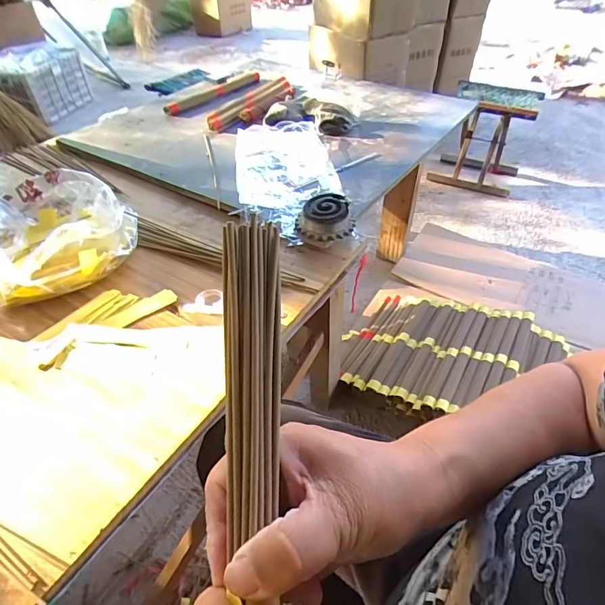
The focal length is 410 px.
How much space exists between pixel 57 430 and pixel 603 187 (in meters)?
1.872

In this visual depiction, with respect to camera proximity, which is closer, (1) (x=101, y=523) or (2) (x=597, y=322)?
(1) (x=101, y=523)

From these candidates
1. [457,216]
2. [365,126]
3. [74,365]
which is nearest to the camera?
[74,365]

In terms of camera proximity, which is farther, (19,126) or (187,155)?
(19,126)

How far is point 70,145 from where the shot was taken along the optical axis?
876mm

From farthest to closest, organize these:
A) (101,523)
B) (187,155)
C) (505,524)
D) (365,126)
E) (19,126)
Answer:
(19,126) > (365,126) > (187,155) > (101,523) > (505,524)

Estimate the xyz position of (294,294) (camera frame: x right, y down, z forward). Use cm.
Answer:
(-1.1, -1.0, 53.9)

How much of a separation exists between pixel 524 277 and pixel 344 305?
53.1 centimetres

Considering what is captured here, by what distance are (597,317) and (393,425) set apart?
0.639 meters

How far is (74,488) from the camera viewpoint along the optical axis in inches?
14.53

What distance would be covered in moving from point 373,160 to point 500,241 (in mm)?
727

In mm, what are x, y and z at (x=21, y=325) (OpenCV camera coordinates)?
(-348, 29, 506)

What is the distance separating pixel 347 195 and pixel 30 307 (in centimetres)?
48.7

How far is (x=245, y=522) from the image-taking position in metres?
0.165

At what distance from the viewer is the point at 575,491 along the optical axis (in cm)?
18.3

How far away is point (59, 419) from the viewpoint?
41.8 centimetres

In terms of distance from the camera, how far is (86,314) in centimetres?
51.5

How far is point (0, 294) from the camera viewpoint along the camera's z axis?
509mm

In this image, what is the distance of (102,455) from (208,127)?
29.38 inches

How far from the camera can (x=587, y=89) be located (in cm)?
220.7

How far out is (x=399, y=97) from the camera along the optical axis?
1.007m

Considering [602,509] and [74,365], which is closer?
[602,509]

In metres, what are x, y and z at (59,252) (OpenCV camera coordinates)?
(-0.302, -0.062, 0.507)
